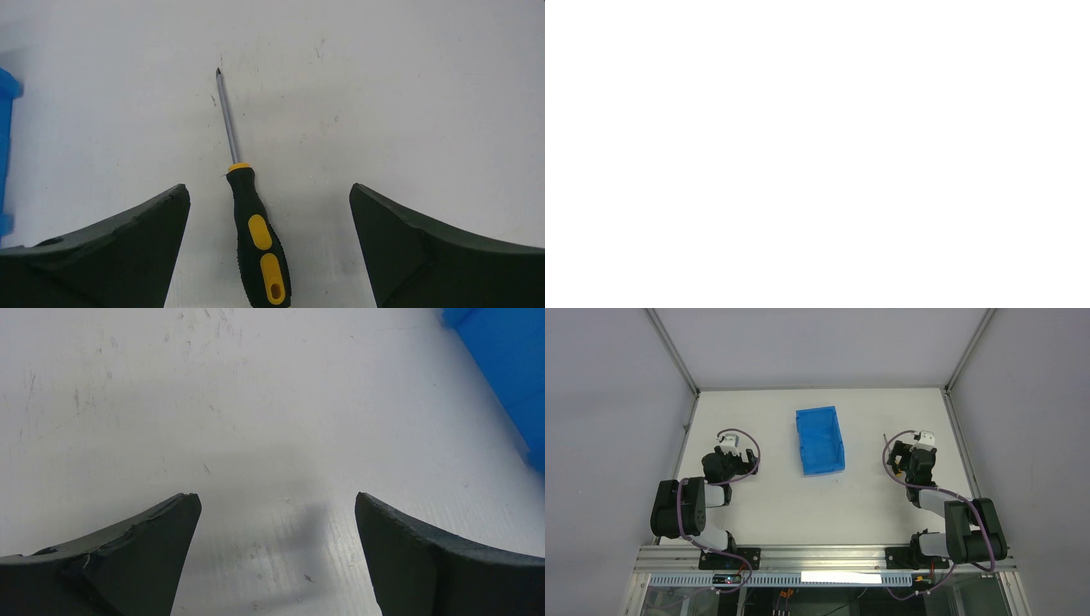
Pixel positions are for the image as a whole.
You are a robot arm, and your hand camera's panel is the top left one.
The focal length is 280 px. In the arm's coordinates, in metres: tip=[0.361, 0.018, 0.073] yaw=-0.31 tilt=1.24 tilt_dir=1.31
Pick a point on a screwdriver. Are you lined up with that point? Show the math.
Screwdriver: pixel (257, 238)
Where the gripper would land if it went straight down: (283, 208)
Error right in the image ≈ -0.014 m
Error up in the image ≈ -0.023 m
Image right, in the arm's axes = (cos(yaw), sin(yaw)) = (cos(-0.31), sin(-0.31)) = (0.952, -0.305)
Image up, in the arm's axes = (-sin(yaw), cos(yaw)) = (0.305, 0.952)
Move = error right × image right + error up × image up = -0.014 × (0.952, -0.305) + (-0.023) × (0.305, 0.952) = (-0.020, -0.018) m
New position = tip + move = (0.361, 0.018) + (-0.020, -0.018) = (0.341, 0.000) m
Length of the move = √((-0.020)² + (-0.018)²) = 0.027 m
Lined up (within 0.02 m)? 0.027 ≥ 0.02, so no
